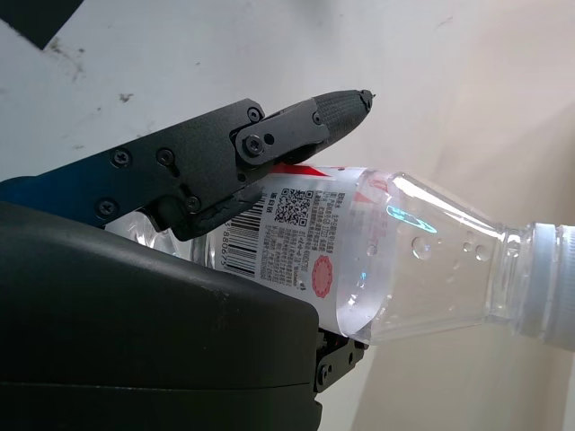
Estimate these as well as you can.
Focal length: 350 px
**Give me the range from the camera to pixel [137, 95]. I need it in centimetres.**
16.6 cm

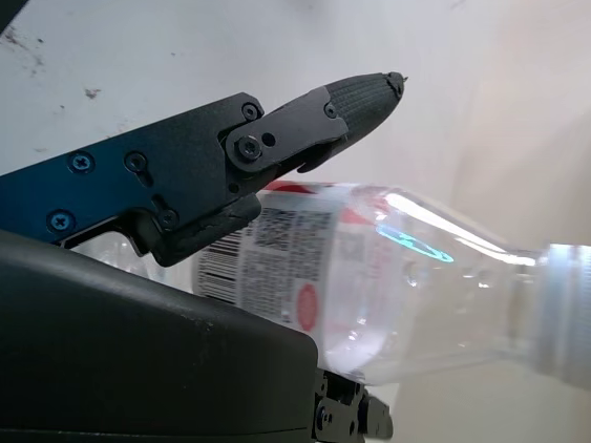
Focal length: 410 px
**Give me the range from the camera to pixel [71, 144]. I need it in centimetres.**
16.0 cm

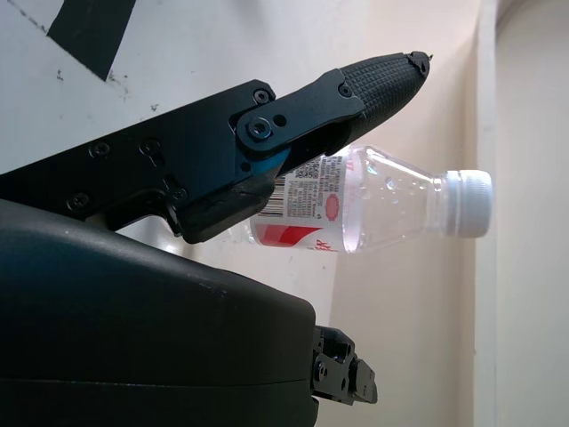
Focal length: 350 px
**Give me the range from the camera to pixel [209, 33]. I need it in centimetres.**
24.9 cm

